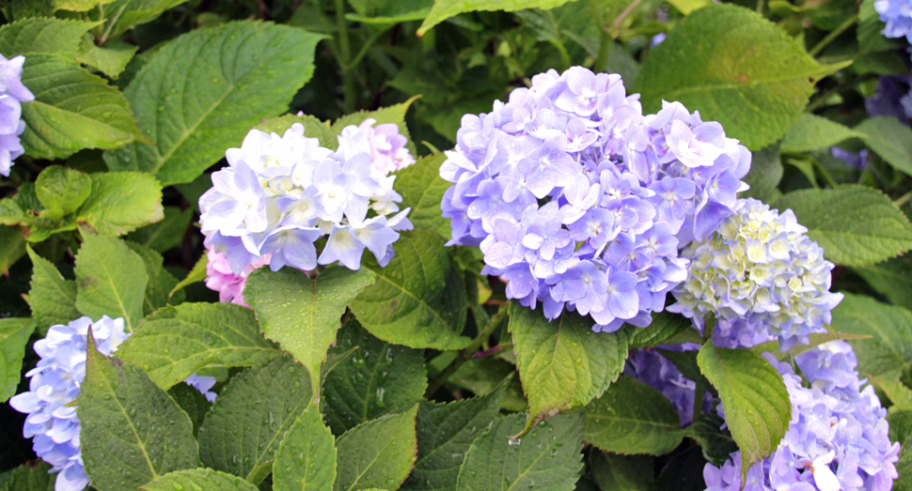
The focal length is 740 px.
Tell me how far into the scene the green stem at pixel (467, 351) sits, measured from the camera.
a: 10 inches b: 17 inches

b

